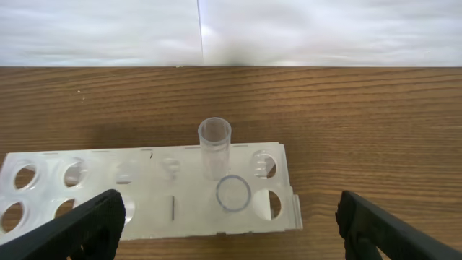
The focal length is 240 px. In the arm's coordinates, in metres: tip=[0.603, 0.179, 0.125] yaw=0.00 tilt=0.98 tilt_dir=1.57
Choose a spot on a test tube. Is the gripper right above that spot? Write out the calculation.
Test tube: at (214, 170)
Spot straight below the gripper: (229, 219)
Gap right in the picture ≈ -0.011 m
Gap up in the picture ≈ 0.029 m
Picture right, in the arm's axes = (cos(yaw), sin(yaw)) = (cos(0.00), sin(0.00)) = (1.000, 0.000)
Picture up, in the arm's axes = (-sin(yaw), cos(yaw)) = (0.000, 1.000)
Move = gap right × picture right + gap up × picture up = -0.011 × (1.000, 0.000) + 0.029 × (0.000, 1.000) = (-0.011, 0.029) m
Goal = tip + move = (0.603, 0.179) + (-0.011, 0.029) = (0.592, 0.208) m
Distance to move = √((-0.011)² + 0.029²) = 0.031 m
Lined up (within 0.02 m)? 0.031 ≥ 0.02, so no
